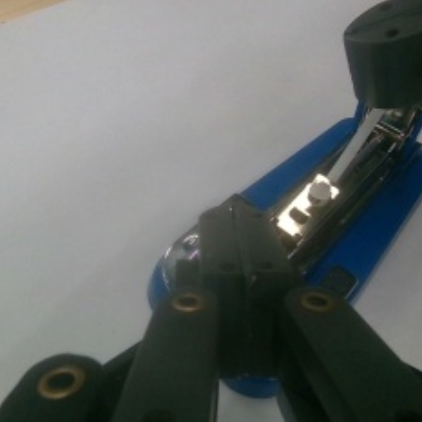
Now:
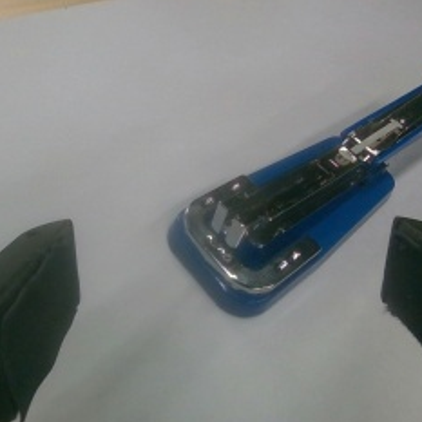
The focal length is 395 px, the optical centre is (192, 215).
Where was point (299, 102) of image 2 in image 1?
[295, 83]
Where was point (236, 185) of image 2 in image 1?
[230, 208]
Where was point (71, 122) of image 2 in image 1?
[17, 161]
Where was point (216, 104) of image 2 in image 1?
[194, 105]
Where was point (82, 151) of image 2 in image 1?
[32, 197]
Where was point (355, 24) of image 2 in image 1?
out of view
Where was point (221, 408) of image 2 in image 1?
out of view
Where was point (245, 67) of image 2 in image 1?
[223, 55]
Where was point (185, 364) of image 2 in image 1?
out of view
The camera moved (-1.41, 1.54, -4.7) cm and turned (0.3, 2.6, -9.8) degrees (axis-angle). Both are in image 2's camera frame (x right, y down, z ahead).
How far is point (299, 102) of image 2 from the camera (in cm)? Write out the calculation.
Same point in image 1: (295, 83)
Lens distortion: small
With the camera's turn undone = (295, 83) rotated by (-0.3, -2.6, 9.8) degrees = (296, 105)
Disparity in x = 296 - 299 = -3 px, too small to triangulate
Depth ≈ 27.5 cm
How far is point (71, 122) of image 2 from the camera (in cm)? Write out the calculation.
Same point in image 1: (17, 161)
Lens distortion: small
With the camera's turn undone = (17, 161) rotated by (-0.3, -2.6, 9.8) degrees = (7, 131)
Disparity in x = 7 - 71 = -64 px
Pixels from centre = 7 - 192 = -185 px
Depth = (focal length * move right - pixels from centre * move ahead) / disparity = (395 * (-1.41) - (-185) * (-4.7)) / (-64) = (-556.95 - 869.5) / (-64) = -1426.45 / (-64) = 22.3 cm
